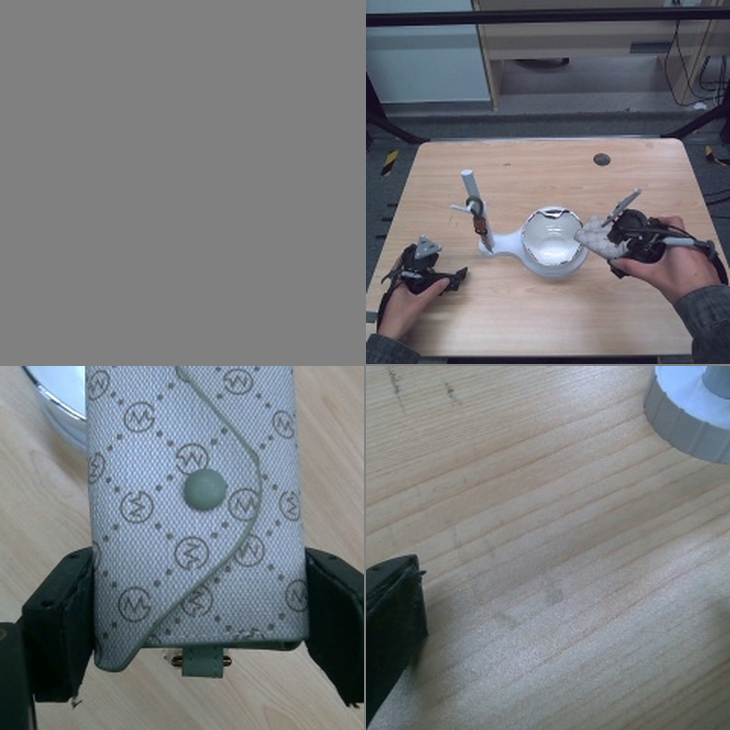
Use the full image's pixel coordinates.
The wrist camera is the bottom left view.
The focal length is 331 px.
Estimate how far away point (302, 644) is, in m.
0.27
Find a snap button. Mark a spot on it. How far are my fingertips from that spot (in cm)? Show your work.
Where the fingertips would meet: pixel (196, 566), depth: about 11.2 cm
Snap button: pixel (205, 489), depth: about 8.1 cm
Ahead = object depth - fingertip depth = 8.1 - 11.2 = -3.1 cm
Right of the fingertips: about 0.0 cm
Down from the fingertips: about -2.1 cm
Total distance = sqrt(ahead^2 + right^2 + down^2) = sqrt((-3.1)^2 + 0.0^2 + (-2.1)^2) = 3.7 cm
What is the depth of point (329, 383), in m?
0.29
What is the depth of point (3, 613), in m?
0.24
